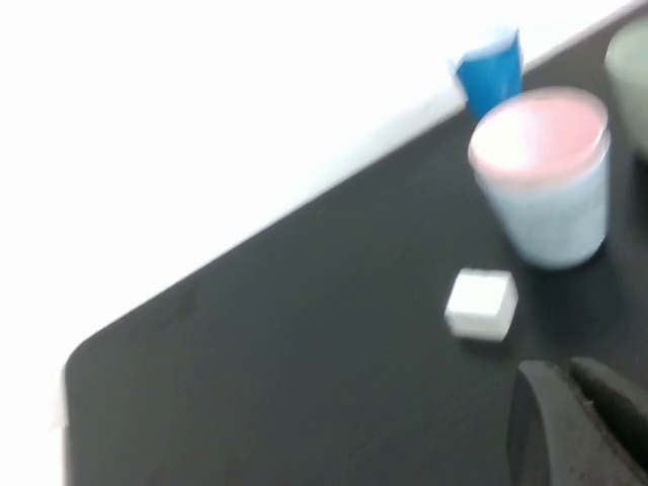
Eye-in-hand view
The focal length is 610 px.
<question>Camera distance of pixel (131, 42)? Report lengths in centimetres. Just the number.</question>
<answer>47.8</answer>
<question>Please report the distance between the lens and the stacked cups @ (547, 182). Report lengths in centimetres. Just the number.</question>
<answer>36.7</answer>
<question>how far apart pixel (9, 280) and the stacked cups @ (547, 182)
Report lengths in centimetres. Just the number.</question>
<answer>43.8</answer>
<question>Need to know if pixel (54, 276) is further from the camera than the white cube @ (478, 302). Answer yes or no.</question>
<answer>Yes.</answer>
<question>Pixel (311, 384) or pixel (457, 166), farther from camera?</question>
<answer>pixel (457, 166)</answer>
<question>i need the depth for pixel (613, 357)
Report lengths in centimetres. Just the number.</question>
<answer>36.9</answer>
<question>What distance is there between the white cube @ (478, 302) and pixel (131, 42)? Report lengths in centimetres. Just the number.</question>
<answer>32.5</answer>
